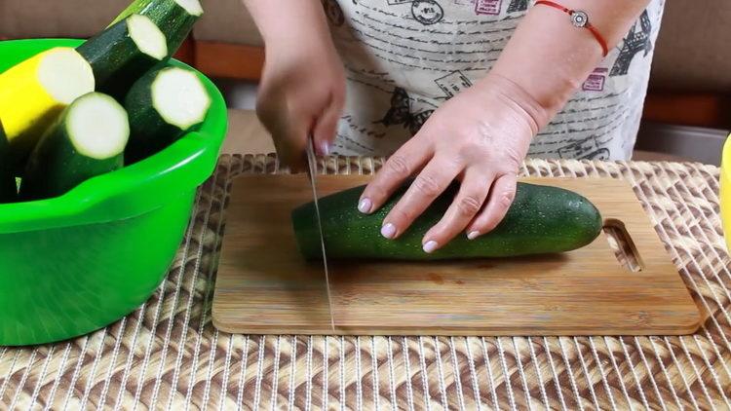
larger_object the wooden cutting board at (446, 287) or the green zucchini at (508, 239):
wooden cutting board
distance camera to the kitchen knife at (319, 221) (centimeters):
89.4
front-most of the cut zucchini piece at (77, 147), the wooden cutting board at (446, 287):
cut zucchini piece
